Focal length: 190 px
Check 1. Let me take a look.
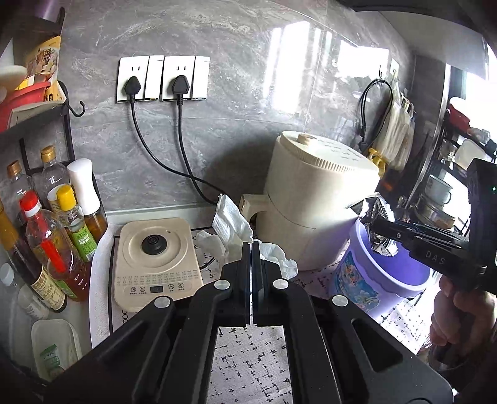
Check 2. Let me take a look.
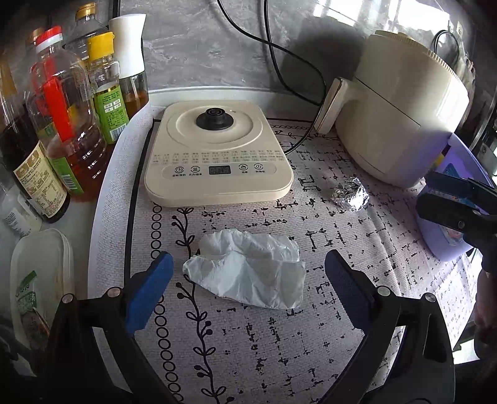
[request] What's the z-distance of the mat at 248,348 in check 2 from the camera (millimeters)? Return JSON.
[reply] {"answer_mm": 125}
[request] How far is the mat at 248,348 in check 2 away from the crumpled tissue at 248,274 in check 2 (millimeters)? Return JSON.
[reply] {"answer_mm": 71}
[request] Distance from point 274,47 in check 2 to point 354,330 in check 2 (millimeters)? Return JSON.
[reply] {"answer_mm": 431}
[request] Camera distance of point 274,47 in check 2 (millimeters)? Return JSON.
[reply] {"answer_mm": 264}
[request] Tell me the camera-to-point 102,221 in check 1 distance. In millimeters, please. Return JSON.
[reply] {"answer_mm": 318}
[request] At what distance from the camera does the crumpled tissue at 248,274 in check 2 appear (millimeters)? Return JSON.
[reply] {"answer_mm": 167}
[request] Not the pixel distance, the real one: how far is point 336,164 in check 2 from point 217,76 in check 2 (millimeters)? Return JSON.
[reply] {"answer_mm": 262}
